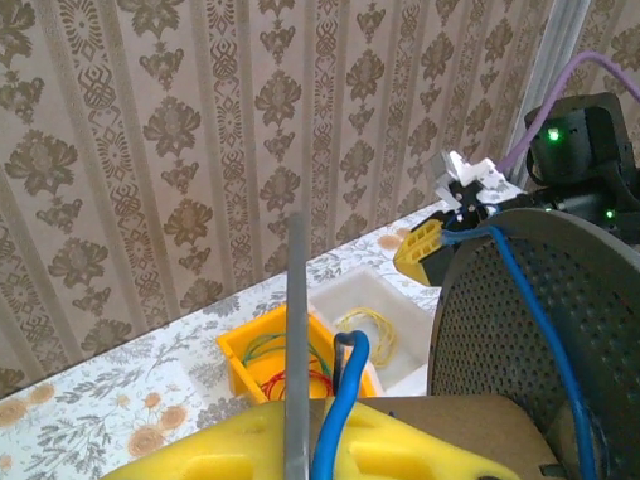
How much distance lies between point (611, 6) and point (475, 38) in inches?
9.30

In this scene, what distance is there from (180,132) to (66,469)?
40.3cm

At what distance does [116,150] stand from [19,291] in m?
0.20

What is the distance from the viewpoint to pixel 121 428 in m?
0.57

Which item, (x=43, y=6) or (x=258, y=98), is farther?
(x=258, y=98)

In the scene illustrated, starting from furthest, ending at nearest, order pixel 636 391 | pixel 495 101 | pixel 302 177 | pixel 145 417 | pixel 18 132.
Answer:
pixel 495 101 → pixel 302 177 → pixel 145 417 → pixel 18 132 → pixel 636 391

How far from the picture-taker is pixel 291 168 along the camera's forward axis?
692mm

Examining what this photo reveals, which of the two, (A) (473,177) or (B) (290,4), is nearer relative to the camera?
(A) (473,177)

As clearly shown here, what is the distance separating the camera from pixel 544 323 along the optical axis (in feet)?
0.39

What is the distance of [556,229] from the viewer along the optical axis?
4.72 inches

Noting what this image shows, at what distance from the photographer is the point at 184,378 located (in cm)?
63.3

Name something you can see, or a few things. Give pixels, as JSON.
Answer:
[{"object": "blue cable", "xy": [337, 428]}]

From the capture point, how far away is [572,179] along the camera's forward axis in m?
0.43

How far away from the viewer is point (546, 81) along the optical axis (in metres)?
0.92

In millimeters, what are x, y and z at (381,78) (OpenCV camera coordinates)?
(86, -229, 704)

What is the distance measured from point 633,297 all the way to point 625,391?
18 millimetres

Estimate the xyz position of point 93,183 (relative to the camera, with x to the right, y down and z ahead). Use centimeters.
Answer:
(-24.8, -6.2, 52.5)

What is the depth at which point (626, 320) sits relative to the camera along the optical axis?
95 mm
